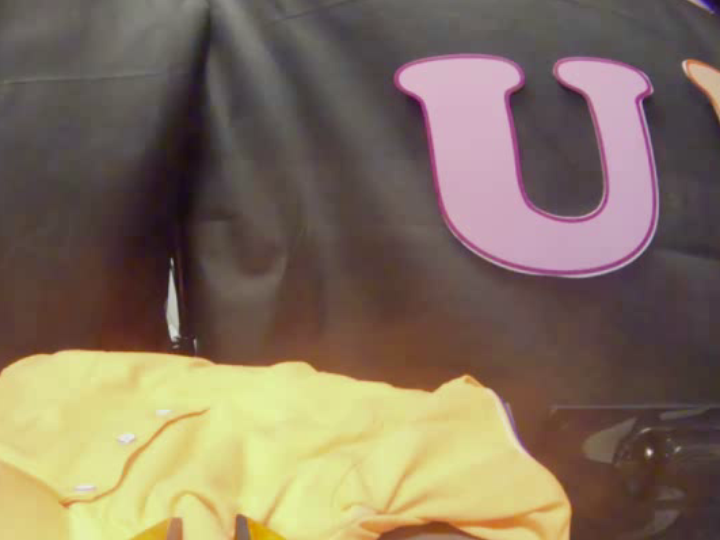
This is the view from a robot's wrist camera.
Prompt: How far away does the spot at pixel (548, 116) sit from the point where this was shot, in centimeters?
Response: 42.0

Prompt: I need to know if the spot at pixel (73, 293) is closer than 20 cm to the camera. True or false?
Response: False

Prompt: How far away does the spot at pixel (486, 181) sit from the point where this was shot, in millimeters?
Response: 443

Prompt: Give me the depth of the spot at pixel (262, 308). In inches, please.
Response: 19.7

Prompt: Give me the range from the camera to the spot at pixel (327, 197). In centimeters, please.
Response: 47.9

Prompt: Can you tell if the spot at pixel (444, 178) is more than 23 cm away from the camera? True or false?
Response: True

